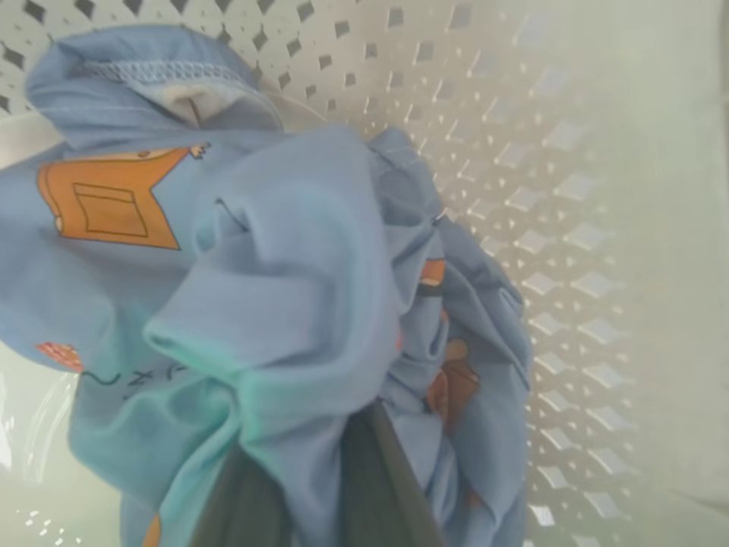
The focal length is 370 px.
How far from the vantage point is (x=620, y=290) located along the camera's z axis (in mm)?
258

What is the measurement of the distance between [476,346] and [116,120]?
0.454 feet

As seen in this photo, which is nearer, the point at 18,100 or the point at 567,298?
the point at 18,100

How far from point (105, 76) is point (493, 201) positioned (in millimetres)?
193

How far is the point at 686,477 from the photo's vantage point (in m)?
0.279

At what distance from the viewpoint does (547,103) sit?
23.9 centimetres

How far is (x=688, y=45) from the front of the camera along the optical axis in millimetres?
284

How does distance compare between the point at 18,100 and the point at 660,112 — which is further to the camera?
the point at 660,112

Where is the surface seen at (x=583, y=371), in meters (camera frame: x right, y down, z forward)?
(0.138, 0.063, 0.246)

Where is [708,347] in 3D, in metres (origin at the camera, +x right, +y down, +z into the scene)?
(0.252, 0.054, 0.288)

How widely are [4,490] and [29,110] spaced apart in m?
0.150

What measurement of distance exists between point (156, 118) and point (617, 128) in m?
0.273

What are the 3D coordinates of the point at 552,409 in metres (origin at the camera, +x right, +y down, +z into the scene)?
(0.115, 0.084, 0.237)

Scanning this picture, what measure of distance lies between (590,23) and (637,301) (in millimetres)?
181

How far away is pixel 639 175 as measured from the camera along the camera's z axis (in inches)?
10.41

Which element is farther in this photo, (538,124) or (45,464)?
(538,124)

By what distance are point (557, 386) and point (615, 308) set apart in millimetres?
66

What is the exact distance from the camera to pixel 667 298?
0.272 metres

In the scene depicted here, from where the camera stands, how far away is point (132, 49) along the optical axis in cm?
11.5

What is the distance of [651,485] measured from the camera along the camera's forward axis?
10.50 inches

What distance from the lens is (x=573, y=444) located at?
241 mm
